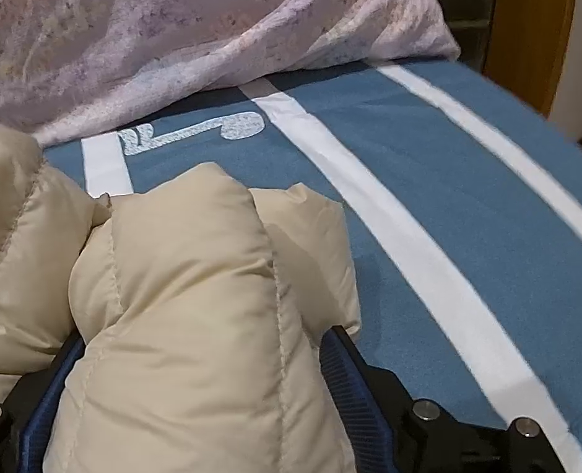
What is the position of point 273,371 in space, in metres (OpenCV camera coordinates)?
(-0.003, 0.026, 0.070)

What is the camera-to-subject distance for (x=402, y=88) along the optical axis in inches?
11.78

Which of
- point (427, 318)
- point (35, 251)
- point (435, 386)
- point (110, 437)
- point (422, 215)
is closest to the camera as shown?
point (110, 437)

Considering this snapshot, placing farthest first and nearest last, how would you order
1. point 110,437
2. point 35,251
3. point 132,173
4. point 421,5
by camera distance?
1. point 421,5
2. point 132,173
3. point 35,251
4. point 110,437

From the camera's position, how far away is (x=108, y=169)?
0.224m

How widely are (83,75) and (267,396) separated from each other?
26.3 cm

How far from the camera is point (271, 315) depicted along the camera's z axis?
77mm

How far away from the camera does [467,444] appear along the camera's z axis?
0.071 metres

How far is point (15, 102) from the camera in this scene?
0.217 metres

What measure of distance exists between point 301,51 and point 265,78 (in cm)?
4.0

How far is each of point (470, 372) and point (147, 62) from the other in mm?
272

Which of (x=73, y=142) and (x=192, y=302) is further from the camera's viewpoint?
(x=73, y=142)

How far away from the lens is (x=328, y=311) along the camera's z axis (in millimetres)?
119

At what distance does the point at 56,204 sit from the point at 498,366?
0.175 metres

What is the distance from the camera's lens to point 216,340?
68 mm

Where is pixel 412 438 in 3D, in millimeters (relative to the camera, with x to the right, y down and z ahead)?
(29, 43, 73)

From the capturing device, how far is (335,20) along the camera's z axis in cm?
28.3

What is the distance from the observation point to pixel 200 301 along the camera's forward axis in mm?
73

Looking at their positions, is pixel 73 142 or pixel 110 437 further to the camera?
pixel 73 142

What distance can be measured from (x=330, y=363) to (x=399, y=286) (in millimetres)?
72

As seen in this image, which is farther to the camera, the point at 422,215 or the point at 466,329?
the point at 422,215

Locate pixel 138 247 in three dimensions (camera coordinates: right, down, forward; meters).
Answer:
(-0.034, 0.003, 0.082)

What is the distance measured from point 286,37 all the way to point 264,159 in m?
0.112
